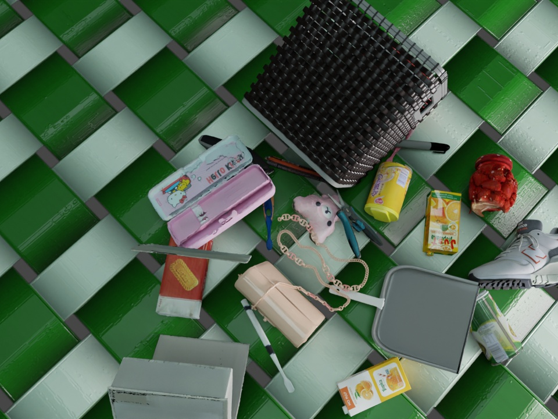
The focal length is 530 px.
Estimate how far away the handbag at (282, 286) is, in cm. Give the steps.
Edge pixels: (277, 218), (367, 281)
Real size parallel to the image plane ≈ 18.9 cm
Apparent size = √((367 - 277)² + (281 - 218)²) = 110 px
Depth = focal length · real size / apparent size = 530 · 18.9 / 110 = 91.1 cm
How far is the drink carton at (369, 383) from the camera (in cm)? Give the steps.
Edge pixels: (342, 408), (407, 378)
Real size parallel to the image plane ≈ 12.6 cm
Apparent size = √((407 - 342)² + (408 - 378)²) = 72 px
Depth = focal length · real size / apparent size = 530 · 12.6 / 72 = 92.8 cm
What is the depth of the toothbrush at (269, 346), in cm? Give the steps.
Edge pixels: (243, 299), (293, 392)
Real size parallel to the image plane ≈ 19.0 cm
Apparent size = √((293 - 243)² + (392 - 299)²) = 106 px
Depth = focal length · real size / apparent size = 530 · 19.0 / 106 = 95.0 cm
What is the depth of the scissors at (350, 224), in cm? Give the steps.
Edge pixels: (329, 194), (359, 257)
Real size parallel to the image plane ≈ 13.1 cm
Apparent size = √((359 - 329)² + (257 - 194)²) = 70 px
Depth = focal length · real size / apparent size = 530 · 13.1 / 70 = 99.2 cm
